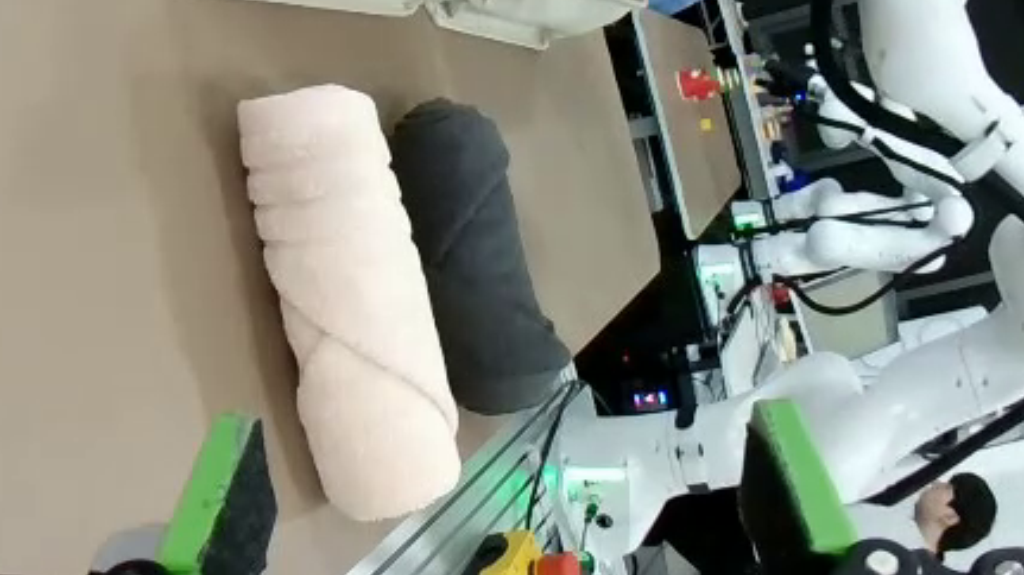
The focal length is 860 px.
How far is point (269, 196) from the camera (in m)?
0.411
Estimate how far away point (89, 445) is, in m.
0.305
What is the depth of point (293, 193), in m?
0.405
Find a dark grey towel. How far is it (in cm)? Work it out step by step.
Location: (504, 352)
Opposite edges: (427, 102), (521, 407)
Span in the image = sqrt((521 - 427)^2 + (407 - 102)^2) = 319 px
Actual span: about 20.6 cm
Distance from the camera = focal length * actual span / span in the image = 860 * 20.6 / 319 = 55.5 cm
